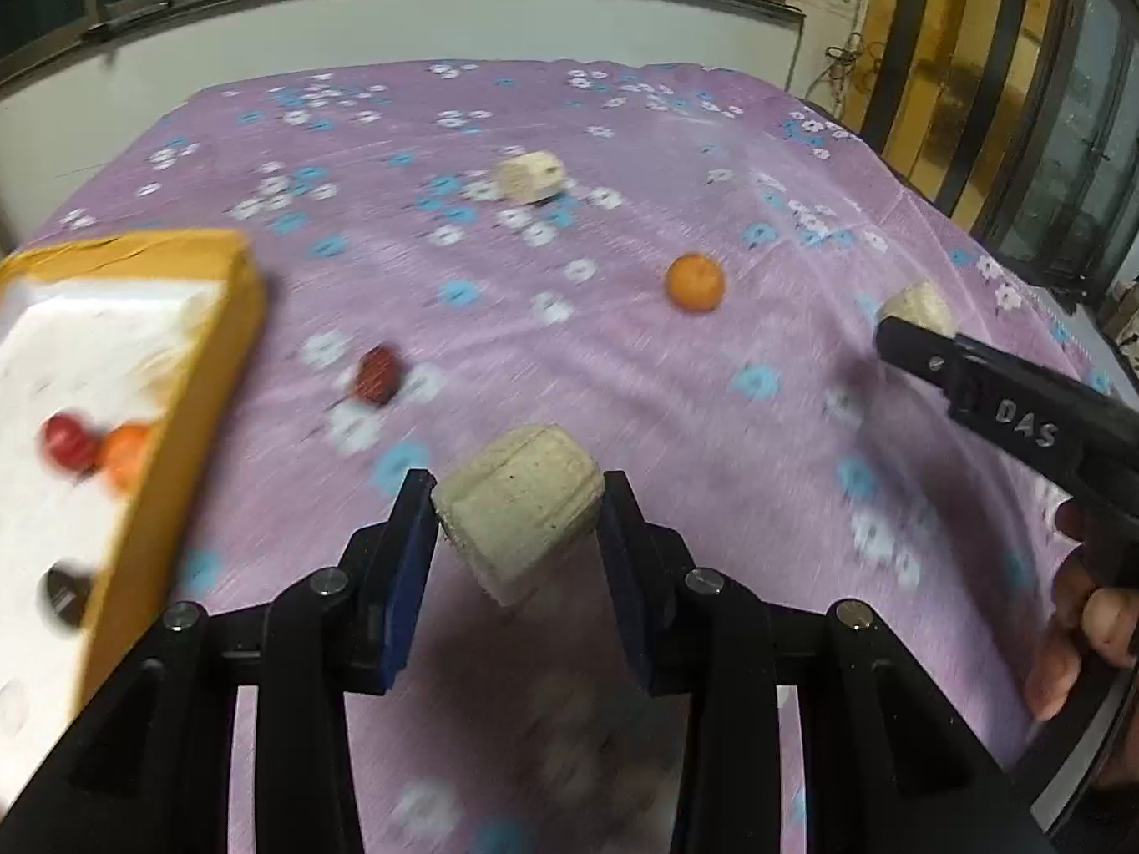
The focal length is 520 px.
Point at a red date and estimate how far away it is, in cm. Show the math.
Position in the image: (377, 372)
Opposite edges: (367, 405), (391, 344)
Apparent size = √((391 - 367)² + (405 - 344)²) = 66 px
Physical size ≈ 2.7 cm
Distance = focal length · physical size / apparent size = 520 · 2.7 / 66 = 21.3 cm
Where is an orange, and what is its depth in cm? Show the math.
Position in the image: (696, 282)
Opposite edges: (695, 252), (695, 314)
Apparent size = 314 - 252 = 62 px
Physical size ≈ 3.1 cm
Distance = focal length · physical size / apparent size = 520 · 3.1 / 62 = 26.0 cm
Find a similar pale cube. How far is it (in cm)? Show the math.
Position in the image: (526, 176)
Opposite edges: (495, 184), (565, 173)
Apparent size = √((565 - 495)² + (184 - 173)²) = 71 px
Physical size ≈ 4.5 cm
Distance = focal length · physical size / apparent size = 520 · 4.5 / 71 = 33.0 cm
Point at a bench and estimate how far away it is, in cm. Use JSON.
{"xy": [689, 138], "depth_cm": 41.0}
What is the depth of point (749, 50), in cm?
107.9
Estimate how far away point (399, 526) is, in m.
0.09
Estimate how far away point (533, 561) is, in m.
0.09
